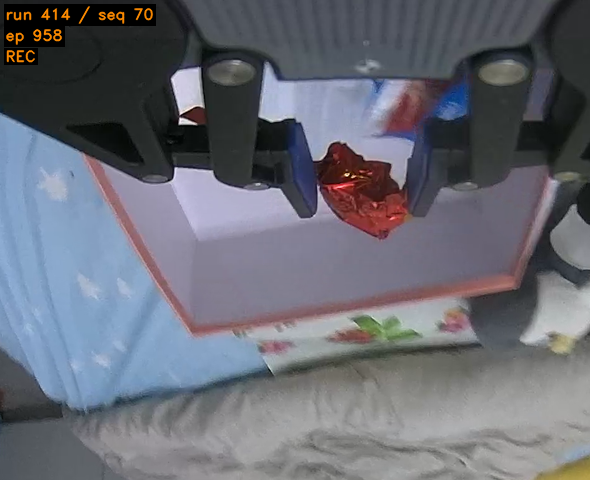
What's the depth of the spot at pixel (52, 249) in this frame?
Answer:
47.9 centimetres.
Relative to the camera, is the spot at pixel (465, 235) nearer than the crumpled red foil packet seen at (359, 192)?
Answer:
No.
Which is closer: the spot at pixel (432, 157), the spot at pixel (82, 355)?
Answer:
The spot at pixel (432, 157).
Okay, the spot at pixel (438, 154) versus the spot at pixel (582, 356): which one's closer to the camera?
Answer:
The spot at pixel (438, 154).
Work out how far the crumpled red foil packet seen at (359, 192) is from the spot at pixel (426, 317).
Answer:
44.9 centimetres.
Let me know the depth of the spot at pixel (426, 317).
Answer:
57.9 centimetres.
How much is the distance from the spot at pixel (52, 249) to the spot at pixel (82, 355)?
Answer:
22.3 centimetres.
